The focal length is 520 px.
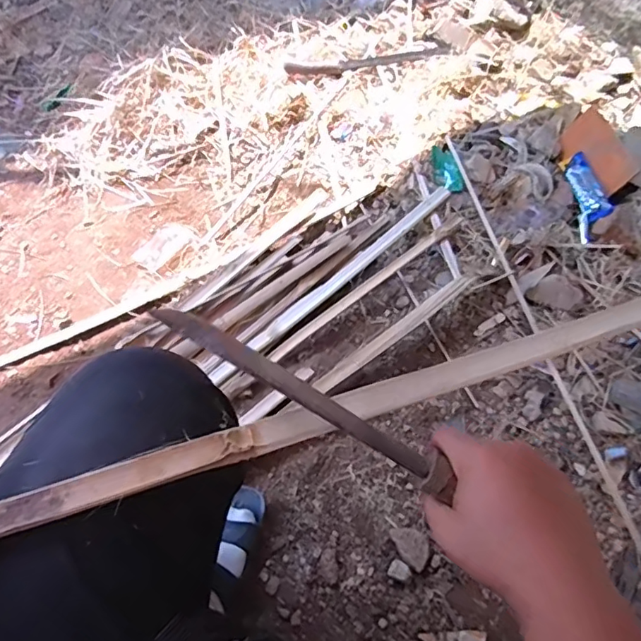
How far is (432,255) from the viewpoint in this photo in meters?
1.023

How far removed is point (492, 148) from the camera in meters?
1.080

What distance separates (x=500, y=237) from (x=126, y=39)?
3.684 ft

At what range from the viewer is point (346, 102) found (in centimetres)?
119.3

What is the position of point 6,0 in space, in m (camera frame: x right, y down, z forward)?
(-0.923, -0.941, 1.534)

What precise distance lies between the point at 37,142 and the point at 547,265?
117.2 cm

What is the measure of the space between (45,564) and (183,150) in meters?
1.003

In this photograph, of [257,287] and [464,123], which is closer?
[257,287]

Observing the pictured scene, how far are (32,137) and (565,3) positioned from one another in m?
1.369

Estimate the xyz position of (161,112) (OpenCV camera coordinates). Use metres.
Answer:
(-0.366, -0.479, 1.201)

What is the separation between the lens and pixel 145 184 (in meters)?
1.151

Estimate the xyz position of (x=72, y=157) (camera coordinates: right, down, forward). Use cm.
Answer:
(-56.6, -37.1, 118.9)

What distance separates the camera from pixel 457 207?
103.9 centimetres

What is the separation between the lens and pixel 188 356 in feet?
2.886

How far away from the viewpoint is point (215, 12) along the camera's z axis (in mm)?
1423

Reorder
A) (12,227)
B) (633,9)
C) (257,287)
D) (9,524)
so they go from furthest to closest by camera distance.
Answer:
1. (633,9)
2. (12,227)
3. (257,287)
4. (9,524)

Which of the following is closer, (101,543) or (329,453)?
(101,543)

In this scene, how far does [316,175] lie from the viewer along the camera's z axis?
1140 mm

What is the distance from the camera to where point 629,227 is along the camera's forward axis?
3.108 ft

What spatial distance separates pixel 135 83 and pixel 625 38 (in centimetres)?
117.8

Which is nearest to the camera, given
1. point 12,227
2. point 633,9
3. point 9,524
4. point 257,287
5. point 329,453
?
point 9,524

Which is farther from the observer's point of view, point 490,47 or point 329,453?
point 490,47

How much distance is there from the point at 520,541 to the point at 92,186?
3.686 feet
